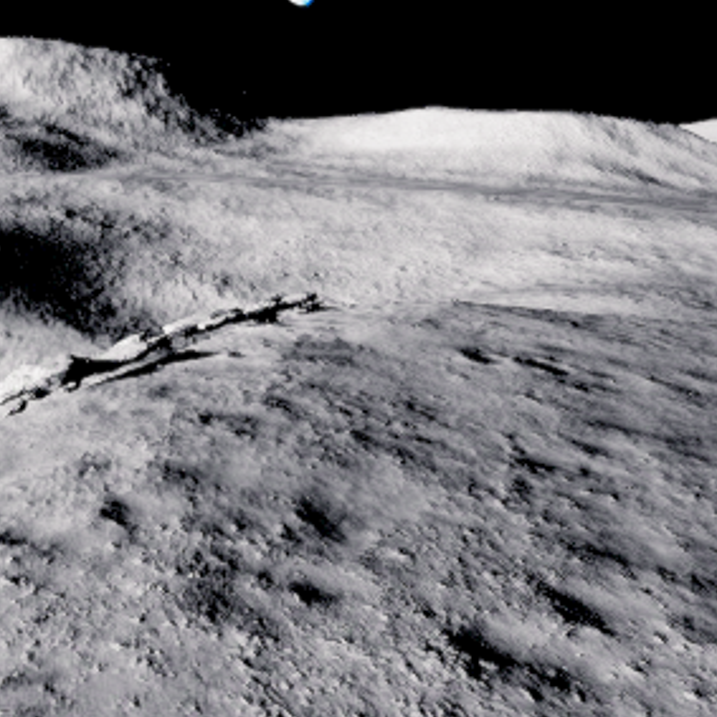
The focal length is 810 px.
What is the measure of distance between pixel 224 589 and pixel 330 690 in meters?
1.44

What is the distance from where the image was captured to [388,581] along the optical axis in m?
6.61

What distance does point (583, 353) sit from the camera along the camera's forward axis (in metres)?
15.9

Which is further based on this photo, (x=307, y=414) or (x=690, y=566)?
(x=307, y=414)

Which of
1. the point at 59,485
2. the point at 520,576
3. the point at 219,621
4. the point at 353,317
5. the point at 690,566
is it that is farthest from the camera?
the point at 353,317

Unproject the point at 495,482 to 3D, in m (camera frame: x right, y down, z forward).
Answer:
(1.40, 1.35, 8.95)

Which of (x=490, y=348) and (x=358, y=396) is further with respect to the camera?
(x=490, y=348)

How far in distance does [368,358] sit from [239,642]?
30.0 ft

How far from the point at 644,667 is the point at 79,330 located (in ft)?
213

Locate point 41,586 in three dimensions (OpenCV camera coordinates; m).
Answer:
(-2.49, 1.78, 6.04)

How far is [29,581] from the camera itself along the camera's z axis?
6.10 metres

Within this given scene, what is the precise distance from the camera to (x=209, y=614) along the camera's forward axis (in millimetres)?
5888

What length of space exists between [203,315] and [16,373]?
23.9ft

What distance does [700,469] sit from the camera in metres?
9.81

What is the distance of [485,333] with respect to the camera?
17.4 metres

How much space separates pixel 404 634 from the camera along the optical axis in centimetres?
587

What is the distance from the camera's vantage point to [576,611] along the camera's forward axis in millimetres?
6412

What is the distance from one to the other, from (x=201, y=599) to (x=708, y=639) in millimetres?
3702

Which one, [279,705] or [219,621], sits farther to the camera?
[219,621]

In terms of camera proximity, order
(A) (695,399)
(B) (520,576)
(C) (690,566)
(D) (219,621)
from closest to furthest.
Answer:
1. (D) (219,621)
2. (B) (520,576)
3. (C) (690,566)
4. (A) (695,399)

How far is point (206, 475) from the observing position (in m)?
8.53

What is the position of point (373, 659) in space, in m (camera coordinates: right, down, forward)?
(0.07, 2.05, 5.53)

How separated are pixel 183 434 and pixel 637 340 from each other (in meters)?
11.2
